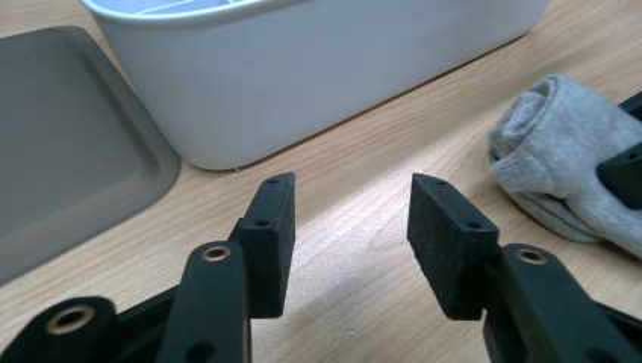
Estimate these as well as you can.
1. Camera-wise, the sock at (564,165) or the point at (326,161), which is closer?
the sock at (564,165)
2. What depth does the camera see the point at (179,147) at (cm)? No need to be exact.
about 16 cm
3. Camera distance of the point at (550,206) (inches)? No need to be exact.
about 5 in
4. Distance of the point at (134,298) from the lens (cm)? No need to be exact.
about 12 cm
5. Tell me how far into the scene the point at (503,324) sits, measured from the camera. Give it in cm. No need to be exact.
about 7 cm
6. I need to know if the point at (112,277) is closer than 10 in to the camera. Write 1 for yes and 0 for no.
1
